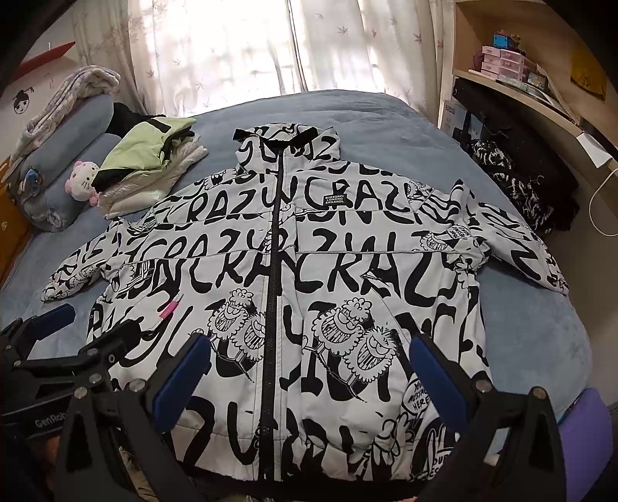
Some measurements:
The surface at <136, 165> is at a depth of 17.1 inches.
The surface at <221, 275> is at a depth of 13.1 inches.
The surface at <493, 143> is at a depth of 27.4 inches.
The surface at <246, 382> is at a depth of 8.6 inches.
The surface at <447, 121> is at a depth of 39.7 inches.
The surface at <305, 431> is at a depth of 7.1 inches.
The range from the camera to the surface at <138, 193> is 19.5 inches.
